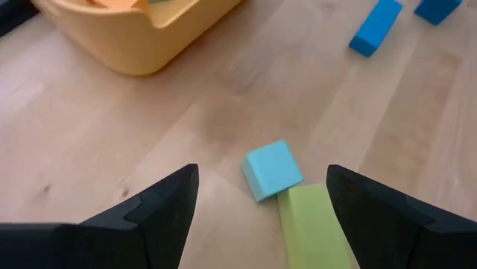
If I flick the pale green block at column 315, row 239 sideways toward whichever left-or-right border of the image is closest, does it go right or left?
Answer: right
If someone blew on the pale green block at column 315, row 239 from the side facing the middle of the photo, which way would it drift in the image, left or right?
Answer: right
